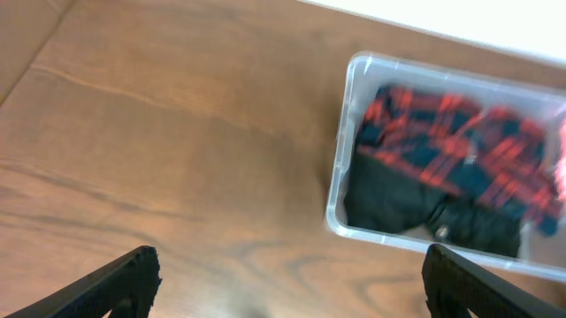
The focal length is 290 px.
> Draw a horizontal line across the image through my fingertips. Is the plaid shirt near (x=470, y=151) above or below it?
above
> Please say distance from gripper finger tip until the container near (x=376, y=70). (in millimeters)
approx. 432 mm
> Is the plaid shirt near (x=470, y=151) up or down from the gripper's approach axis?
down
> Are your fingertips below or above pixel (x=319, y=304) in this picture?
above
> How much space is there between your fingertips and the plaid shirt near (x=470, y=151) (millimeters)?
approx. 436 mm
